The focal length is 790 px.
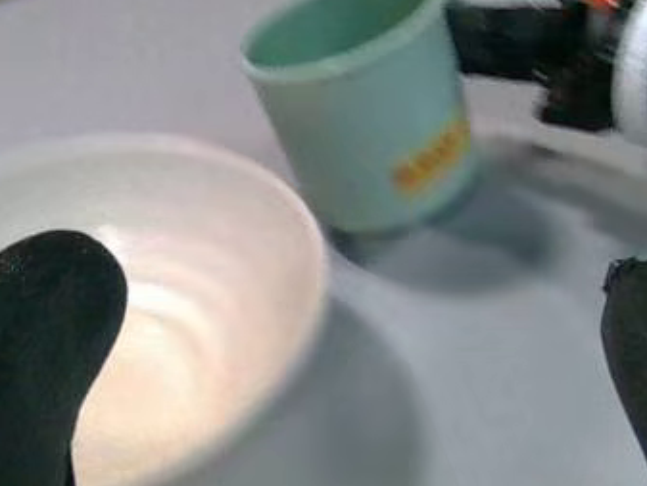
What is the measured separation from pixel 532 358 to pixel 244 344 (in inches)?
4.02

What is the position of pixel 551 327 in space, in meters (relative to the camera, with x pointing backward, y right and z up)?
(-0.295, 0.084, -0.031)

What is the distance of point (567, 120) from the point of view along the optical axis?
314mm

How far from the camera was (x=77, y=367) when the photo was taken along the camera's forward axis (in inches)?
3.37

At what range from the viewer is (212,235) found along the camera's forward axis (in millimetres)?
283

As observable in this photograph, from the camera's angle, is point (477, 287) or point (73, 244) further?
point (477, 287)

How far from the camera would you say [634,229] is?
334 mm

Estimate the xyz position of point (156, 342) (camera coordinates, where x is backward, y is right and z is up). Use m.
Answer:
(-0.285, -0.060, -0.036)

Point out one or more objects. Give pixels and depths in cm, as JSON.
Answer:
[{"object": "green mug", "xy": [365, 95], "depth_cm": 28.0}, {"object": "white bowl", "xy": [183, 267], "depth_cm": 28.7}]

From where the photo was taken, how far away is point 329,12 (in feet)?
1.08

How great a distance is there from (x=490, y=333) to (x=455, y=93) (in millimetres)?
92

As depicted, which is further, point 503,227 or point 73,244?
point 503,227

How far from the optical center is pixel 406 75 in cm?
28.0

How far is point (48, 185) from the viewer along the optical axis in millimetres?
289

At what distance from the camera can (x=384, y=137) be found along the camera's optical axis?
0.29 metres

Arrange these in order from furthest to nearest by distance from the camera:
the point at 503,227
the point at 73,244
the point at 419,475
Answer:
the point at 503,227 → the point at 419,475 → the point at 73,244

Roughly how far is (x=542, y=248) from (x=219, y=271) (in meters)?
0.14

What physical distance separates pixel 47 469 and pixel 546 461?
0.672 ft
